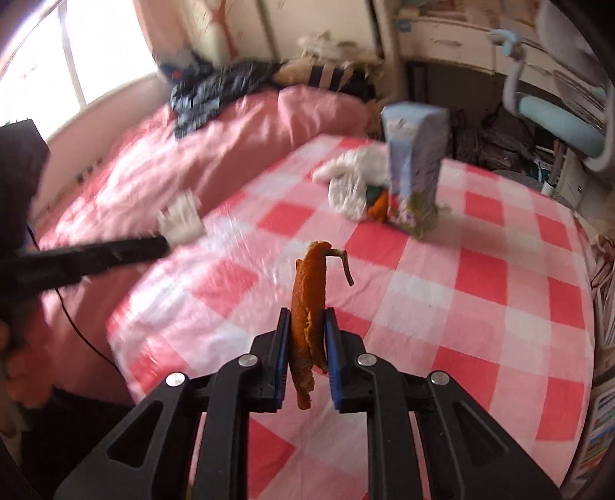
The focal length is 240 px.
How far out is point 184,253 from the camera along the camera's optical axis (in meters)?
0.274

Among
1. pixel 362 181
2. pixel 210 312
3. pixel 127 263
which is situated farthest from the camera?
pixel 362 181

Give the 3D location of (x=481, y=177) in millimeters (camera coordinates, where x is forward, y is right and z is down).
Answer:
(269, 262, -122)

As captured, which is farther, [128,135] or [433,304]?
[128,135]

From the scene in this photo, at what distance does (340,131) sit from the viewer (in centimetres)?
47.3

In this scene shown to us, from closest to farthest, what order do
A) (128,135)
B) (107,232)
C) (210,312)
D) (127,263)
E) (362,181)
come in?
(127,263) < (210,312) < (362,181) < (107,232) < (128,135)

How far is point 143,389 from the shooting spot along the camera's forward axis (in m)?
0.155

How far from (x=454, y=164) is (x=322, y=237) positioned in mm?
258

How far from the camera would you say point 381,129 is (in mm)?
652

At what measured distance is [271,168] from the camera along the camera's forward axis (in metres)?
0.376

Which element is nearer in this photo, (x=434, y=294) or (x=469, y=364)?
(x=469, y=364)

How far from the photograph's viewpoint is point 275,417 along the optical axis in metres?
0.138

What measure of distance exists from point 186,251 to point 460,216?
13.31 inches

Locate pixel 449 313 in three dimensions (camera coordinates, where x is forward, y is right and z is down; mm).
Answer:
(164, 116, 45)

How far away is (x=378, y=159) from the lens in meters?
0.249

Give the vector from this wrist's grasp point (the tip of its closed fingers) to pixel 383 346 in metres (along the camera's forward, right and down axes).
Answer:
(0.032, 0.056, 0.029)

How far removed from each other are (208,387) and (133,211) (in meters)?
0.355

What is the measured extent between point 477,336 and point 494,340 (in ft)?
0.054

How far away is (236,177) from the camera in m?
0.358

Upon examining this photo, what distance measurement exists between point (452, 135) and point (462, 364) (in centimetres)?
127.9

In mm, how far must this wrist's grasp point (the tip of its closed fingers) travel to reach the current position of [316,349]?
28

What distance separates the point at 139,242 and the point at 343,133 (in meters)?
0.483

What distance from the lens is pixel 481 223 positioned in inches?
8.51

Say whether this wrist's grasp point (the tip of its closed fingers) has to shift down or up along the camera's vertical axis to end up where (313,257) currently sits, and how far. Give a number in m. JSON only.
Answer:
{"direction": "up", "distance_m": 0.037}

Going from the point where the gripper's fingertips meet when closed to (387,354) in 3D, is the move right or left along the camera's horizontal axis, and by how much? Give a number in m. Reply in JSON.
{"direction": "right", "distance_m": 0.057}

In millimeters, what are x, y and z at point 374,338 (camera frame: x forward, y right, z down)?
(167, 50, 60)

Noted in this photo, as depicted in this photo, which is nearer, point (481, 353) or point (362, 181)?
point (481, 353)
